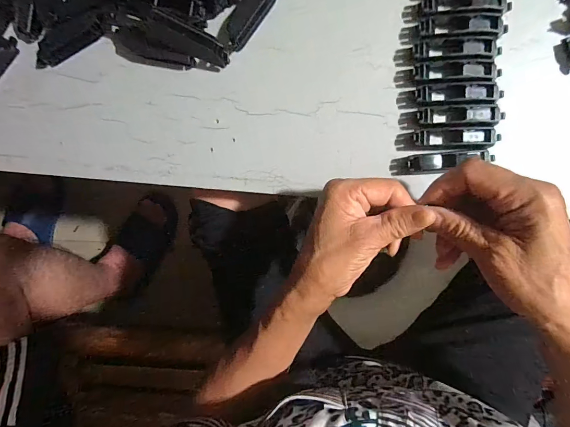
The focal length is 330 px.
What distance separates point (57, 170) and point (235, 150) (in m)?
0.175

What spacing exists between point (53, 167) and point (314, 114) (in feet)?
0.843

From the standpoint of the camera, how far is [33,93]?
320 millimetres

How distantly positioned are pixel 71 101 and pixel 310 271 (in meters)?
0.281

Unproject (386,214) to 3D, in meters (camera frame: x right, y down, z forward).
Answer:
(0.073, 0.000, 0.238)

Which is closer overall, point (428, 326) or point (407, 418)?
point (407, 418)

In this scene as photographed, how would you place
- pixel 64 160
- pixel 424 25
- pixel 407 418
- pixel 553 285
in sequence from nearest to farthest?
pixel 553 285 → pixel 407 418 → pixel 424 25 → pixel 64 160

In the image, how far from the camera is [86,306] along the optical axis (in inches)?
25.15

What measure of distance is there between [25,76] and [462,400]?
19.38 inches

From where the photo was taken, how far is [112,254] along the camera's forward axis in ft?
2.618

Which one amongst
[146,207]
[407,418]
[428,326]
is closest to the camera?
[407,418]

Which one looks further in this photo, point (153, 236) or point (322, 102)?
point (153, 236)

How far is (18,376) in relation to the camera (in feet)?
1.565

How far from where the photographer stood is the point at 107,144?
32.0 centimetres

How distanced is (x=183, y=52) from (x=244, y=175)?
0.121m

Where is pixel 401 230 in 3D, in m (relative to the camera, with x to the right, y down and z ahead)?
(0.082, 0.012, 0.232)

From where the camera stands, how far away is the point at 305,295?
0.800 feet

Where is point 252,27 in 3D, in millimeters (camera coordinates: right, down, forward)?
(-28, -167, 294)

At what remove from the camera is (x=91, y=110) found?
0.320m

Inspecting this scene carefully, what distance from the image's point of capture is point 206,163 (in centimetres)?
31.3

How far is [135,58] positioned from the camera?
30.7 centimetres

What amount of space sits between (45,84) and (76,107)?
0.115ft

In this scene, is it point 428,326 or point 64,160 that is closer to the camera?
point 64,160
